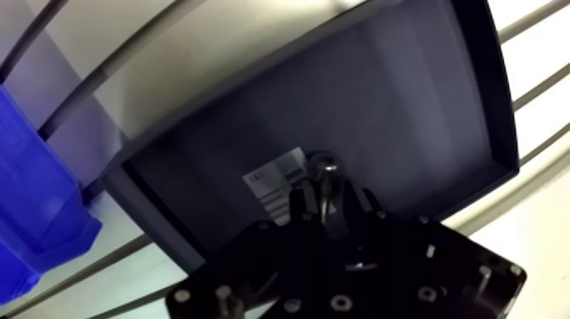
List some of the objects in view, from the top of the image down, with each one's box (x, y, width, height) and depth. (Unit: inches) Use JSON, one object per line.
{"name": "black plastic tray", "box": [103, 0, 415, 271], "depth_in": 6.4}
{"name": "blue plastic bin", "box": [0, 86, 101, 219], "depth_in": 5.7}

